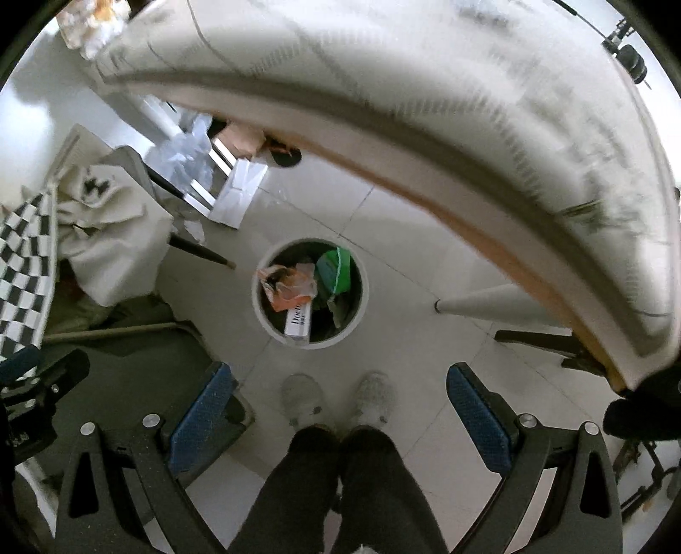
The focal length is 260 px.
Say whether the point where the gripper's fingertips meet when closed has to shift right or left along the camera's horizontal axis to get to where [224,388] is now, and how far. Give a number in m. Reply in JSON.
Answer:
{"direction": "left", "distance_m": 0.049}

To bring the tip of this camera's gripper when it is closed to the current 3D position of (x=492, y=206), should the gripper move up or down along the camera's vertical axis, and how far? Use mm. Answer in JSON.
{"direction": "up", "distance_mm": 81}

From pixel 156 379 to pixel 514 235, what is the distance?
0.716m

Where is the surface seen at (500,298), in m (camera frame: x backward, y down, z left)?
(-0.401, 0.015, -0.287)

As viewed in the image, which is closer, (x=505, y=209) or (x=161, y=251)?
(x=505, y=209)

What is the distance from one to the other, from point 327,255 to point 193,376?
20.39 inches

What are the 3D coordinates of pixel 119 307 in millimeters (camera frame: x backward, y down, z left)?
(-517, 46, 575)

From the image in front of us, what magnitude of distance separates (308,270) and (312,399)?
0.400 meters

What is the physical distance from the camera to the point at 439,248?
0.806 meters

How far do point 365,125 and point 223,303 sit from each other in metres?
0.814

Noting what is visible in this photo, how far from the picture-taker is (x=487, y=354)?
2.519ft

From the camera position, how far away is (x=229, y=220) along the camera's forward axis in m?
0.833

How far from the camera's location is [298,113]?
5.42 inches

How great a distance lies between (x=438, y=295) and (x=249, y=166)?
2.607 ft

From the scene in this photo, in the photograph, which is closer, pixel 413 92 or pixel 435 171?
pixel 413 92

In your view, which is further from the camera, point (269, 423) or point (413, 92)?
point (269, 423)

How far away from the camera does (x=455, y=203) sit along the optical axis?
132 millimetres

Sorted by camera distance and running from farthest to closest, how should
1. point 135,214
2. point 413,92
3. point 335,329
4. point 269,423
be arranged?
point 269,423
point 335,329
point 135,214
point 413,92

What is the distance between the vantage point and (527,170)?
94 millimetres

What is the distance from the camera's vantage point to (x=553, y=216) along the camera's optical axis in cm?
9.8

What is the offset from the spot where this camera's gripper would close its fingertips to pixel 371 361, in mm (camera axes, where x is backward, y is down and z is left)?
(-658, 183, -103)

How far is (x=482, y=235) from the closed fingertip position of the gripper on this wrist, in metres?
0.111

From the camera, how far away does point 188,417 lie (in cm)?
6.9

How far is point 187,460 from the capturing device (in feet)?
0.204

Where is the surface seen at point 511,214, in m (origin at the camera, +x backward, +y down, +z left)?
(-0.113, -0.040, -0.093)

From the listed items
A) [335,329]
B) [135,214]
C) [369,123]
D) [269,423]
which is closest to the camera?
[369,123]

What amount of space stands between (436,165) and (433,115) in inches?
1.10
